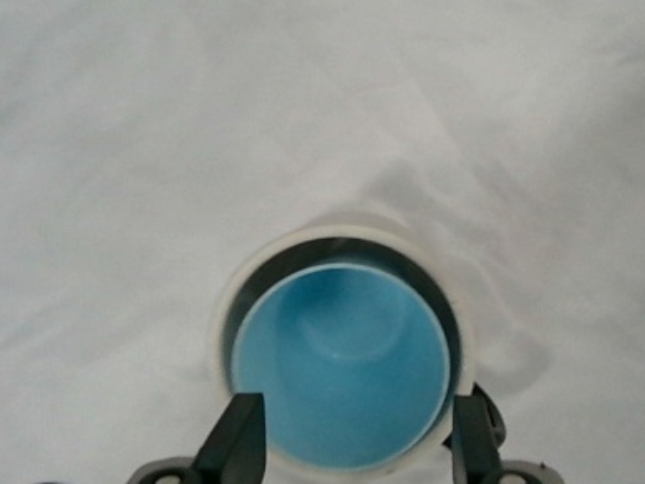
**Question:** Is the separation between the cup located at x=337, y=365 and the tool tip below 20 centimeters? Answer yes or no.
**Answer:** Yes

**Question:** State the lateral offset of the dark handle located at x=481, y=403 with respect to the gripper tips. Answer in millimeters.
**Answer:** right 31

